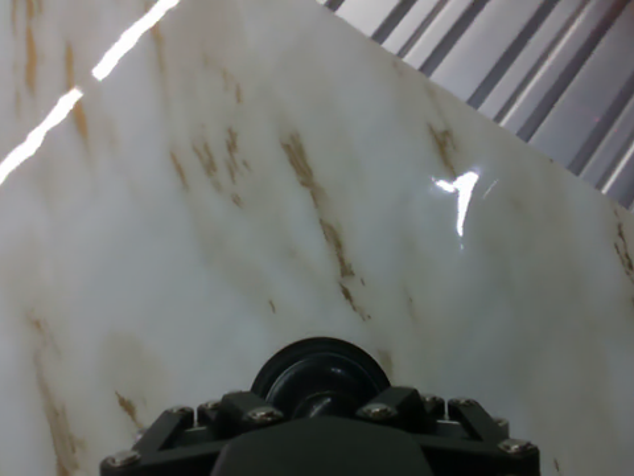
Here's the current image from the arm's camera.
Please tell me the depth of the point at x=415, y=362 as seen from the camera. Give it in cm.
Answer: Close to 36.3 cm.
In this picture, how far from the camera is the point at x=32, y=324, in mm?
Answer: About 363 mm.
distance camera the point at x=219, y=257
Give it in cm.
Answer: Close to 37.3 cm.
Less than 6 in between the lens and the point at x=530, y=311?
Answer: no
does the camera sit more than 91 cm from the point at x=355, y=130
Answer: no
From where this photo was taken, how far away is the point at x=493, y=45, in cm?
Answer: About 40.6 cm from the camera.
